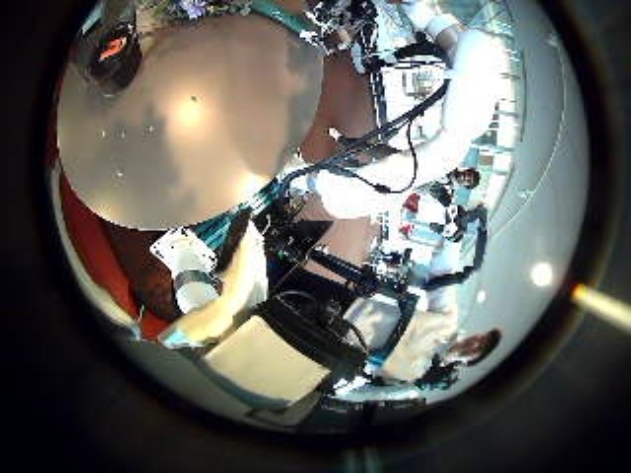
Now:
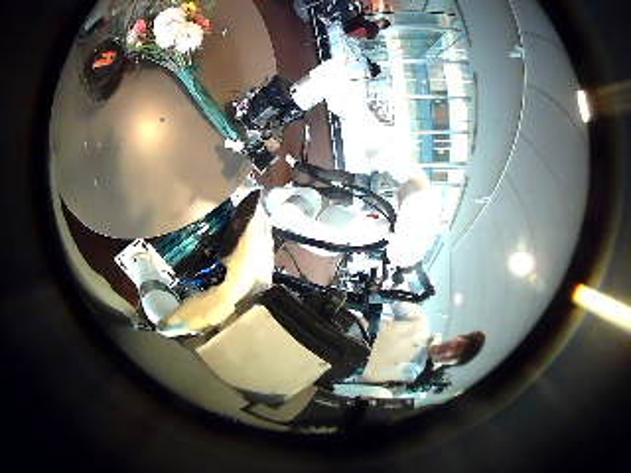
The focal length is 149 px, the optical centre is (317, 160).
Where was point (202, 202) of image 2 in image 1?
[246, 184]
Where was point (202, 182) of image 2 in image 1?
[246, 163]
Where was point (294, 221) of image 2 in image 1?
[351, 208]
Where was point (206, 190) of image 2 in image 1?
[250, 171]
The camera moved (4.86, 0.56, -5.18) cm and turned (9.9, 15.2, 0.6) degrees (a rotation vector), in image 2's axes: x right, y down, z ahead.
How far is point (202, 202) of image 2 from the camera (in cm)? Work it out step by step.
In image 1: (246, 184)
Lens distortion: too large to triangulate
Depth ~ 33.3 cm
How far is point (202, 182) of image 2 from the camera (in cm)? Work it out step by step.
In image 1: (246, 163)
Lens distortion: too large to triangulate
Depth ~ 33.7 cm
